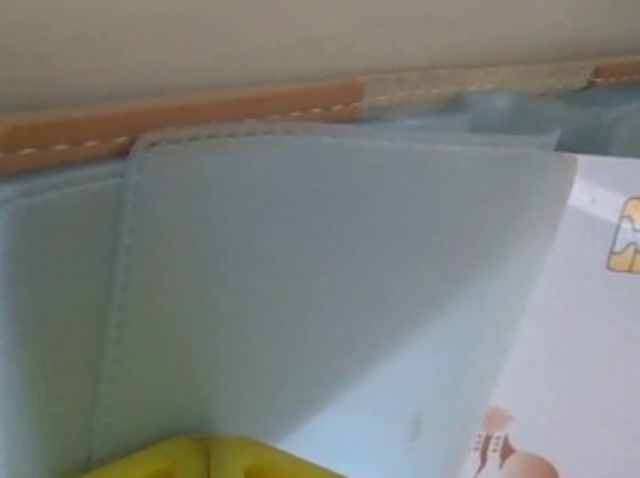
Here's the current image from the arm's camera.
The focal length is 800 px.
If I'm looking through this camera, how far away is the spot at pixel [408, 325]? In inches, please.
4.1in
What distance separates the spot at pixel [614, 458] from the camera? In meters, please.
0.126m
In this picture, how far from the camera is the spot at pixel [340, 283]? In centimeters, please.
9.4cm
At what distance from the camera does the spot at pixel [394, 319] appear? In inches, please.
4.0in
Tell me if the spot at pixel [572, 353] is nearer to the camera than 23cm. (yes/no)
yes
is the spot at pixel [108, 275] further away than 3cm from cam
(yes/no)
yes
